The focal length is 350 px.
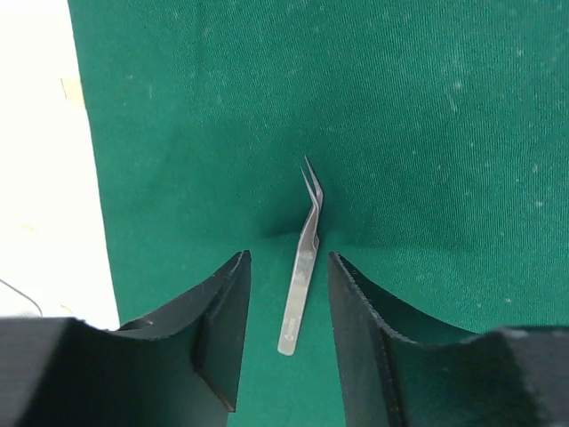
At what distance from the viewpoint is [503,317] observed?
6.47 inches

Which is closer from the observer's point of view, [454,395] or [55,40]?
[454,395]

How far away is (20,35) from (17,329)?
6.35 inches

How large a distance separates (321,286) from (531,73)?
12.1cm

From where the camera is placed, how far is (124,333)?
6.7 cm

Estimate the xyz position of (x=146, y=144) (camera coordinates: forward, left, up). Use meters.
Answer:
(0.153, 0.064, 0.033)

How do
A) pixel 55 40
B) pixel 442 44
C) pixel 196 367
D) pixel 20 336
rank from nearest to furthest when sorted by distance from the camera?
pixel 20 336 → pixel 196 367 → pixel 442 44 → pixel 55 40

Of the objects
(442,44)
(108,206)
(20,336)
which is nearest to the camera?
(20,336)

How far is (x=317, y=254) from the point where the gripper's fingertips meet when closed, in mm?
21

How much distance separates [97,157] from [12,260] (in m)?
0.10

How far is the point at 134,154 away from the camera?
0.16 m

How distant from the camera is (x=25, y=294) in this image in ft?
0.72

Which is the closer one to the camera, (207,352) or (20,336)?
(20,336)

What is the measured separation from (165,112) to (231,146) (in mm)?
31

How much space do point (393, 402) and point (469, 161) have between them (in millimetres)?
103

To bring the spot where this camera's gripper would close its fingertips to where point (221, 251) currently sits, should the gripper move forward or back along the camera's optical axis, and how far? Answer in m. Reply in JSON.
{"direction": "forward", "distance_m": 0.025}

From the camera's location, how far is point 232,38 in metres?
0.13

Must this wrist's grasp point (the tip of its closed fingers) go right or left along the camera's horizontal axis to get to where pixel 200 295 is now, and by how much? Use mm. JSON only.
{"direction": "left", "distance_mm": 24}

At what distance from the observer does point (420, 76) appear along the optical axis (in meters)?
0.12

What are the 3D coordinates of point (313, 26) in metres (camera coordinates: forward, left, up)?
(0.120, -0.008, 0.067)

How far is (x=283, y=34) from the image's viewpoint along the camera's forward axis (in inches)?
4.85

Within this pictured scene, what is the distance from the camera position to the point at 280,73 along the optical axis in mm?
130

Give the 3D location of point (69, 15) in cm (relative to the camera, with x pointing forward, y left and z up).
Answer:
(13.4, 8.6, 7.9)

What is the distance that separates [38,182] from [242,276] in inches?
5.08

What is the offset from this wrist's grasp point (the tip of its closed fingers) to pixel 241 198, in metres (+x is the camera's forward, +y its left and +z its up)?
(0.009, 0.021, 0.027)

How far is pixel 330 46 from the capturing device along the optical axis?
0.402 ft
